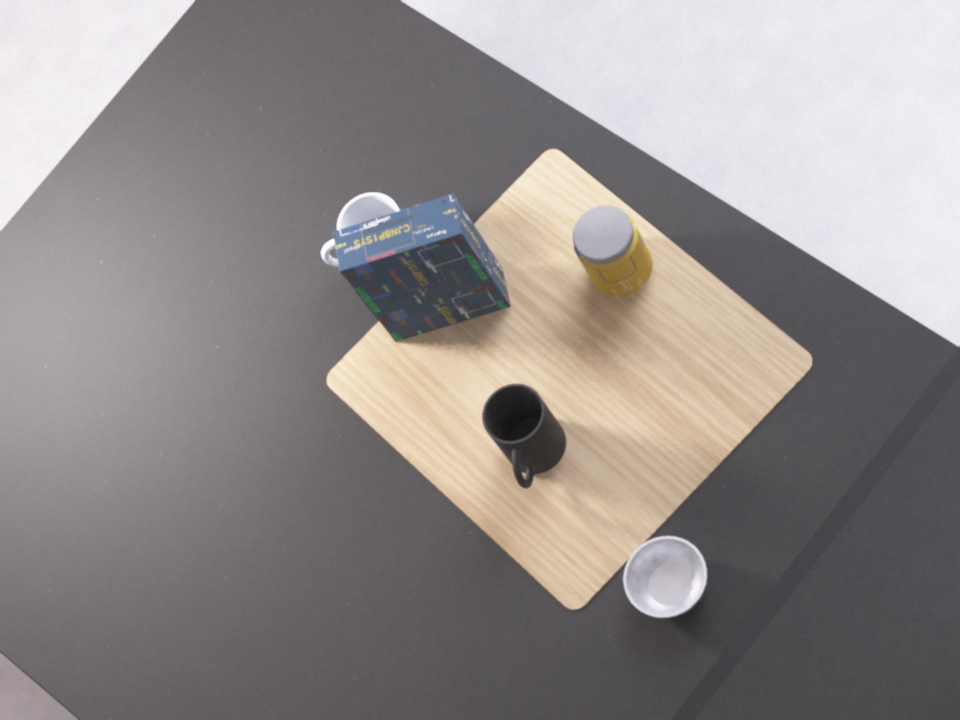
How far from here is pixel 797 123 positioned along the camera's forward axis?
4064 mm

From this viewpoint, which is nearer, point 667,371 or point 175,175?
point 667,371

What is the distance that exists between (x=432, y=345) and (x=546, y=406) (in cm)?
24.1

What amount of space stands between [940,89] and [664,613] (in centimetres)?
124.9

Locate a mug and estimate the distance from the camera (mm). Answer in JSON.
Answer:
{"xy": [524, 431], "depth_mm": 3274}

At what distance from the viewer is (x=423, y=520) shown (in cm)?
327.2

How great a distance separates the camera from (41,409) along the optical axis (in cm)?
349.3

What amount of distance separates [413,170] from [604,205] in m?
0.34

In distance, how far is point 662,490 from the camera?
3195 millimetres

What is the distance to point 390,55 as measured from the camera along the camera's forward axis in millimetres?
3554

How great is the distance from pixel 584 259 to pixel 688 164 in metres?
0.89

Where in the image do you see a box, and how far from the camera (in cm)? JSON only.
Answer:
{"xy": [422, 268], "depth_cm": 321.4}

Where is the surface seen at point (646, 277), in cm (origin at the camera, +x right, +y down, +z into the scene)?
(21.0, -10.4, 329.7)

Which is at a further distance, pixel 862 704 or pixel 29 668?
pixel 29 668

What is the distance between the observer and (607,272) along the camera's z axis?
324.0cm

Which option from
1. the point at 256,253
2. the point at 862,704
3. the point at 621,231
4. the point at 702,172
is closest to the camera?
the point at 862,704

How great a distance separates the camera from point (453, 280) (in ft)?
10.69

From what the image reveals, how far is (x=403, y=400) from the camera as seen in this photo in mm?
3343

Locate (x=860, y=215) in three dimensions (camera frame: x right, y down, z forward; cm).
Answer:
(57.9, -22.0, 397.3)
